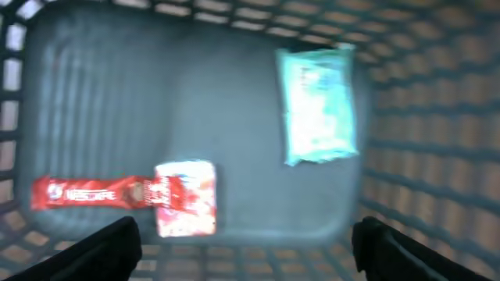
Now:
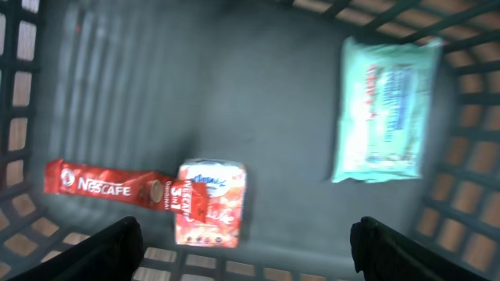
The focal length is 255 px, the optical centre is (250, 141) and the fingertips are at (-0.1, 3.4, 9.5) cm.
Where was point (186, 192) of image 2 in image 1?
[164, 187]
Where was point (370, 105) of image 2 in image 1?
[306, 99]
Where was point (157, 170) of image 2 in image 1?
[136, 174]
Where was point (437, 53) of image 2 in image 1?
[350, 53]
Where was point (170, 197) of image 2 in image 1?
[151, 193]
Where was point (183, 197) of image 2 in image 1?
[163, 192]
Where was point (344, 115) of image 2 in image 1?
[287, 109]
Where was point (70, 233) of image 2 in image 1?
[60, 242]
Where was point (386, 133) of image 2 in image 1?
[323, 119]
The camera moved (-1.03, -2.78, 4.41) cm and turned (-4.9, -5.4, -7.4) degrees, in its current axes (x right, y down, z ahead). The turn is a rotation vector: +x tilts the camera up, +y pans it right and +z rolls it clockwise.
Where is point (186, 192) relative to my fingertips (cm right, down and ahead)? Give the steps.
In image 1: (164, 187)
Lens distortion: small
Corrected for the turn = (164, 187) rotated by (4.9, 5.4, 7.4) degrees = (187, 154)
Shift in y = 154 - 192 = -38 px
Pixels from centre = 154 - 141 = 13 px
Depth = (focal length * move down - pixels from centre * move ahead) / shift = (255 * (-2.78) - 13 * 4.41) / (-38) = (-708.9 - 57.33) / (-38) = -766.23 / (-38) = 20.2 cm
Right of the camera = (x - centre x) * depth / focal length = (186 - 250) * 20.2 / 255 = -5.1 cm
Down from the camera = (y - centre y) * depth / focal length = (192 - 141) * 20.2 / 255 = 4.0 cm
From the fingertips = (right, down, depth) - fingertips = (-5.1, 4.0, 20.2) - (-0.1, 3.4, 9.5) = (-5.0, 0.6, 10.7) cm
Between the fingers? no
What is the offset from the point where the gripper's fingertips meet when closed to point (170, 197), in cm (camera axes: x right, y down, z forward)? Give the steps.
In image 1: (151, 193)
Lens distortion: small
Corrected for the turn = (151, 193) rotated by (4.9, 5.4, 7.4) degrees = (174, 158)
Shift in y = 158 - 197 = -39 px
Pixels from centre = 158 - 141 = 17 px
Depth = (focal length * move down - pixels from centre * move ahead) / shift = (255 * (-2.78) - 17 * 4.41) / (-39) = (-708.9 - 74.97) / (-39) = -783.87 / (-39) = 20.1 cm
Right of the camera = (x - centre x) * depth / focal length = (170 - 250) * 20.1 / 255 = -6.3 cm
Down from the camera = (y - centre y) * depth / focal length = (197 - 141) * 20.1 / 255 = 4.4 cm
From the fingertips = (right, down, depth) - fingertips = (-6.3, 4.4, 20.1) - (-0.1, 3.4, 9.5) = (-6.2, 1.0, 10.6) cm
Between the fingers? no
